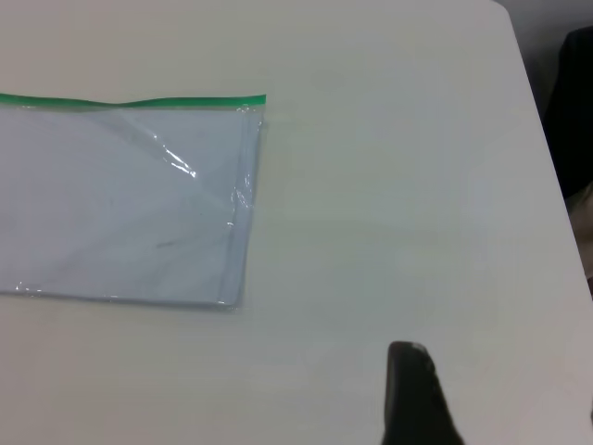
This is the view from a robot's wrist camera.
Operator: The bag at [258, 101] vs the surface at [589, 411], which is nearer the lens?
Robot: surface at [589, 411]
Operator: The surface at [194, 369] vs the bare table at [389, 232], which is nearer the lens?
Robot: surface at [194, 369]
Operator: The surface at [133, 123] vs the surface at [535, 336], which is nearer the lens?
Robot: surface at [535, 336]
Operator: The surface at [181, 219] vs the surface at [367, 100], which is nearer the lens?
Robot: surface at [181, 219]
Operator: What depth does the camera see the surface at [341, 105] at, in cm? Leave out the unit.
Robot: 63.2
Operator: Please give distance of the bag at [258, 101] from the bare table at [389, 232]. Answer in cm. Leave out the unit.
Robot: 21.3
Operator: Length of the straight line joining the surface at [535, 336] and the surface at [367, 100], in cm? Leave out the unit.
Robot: 30.3
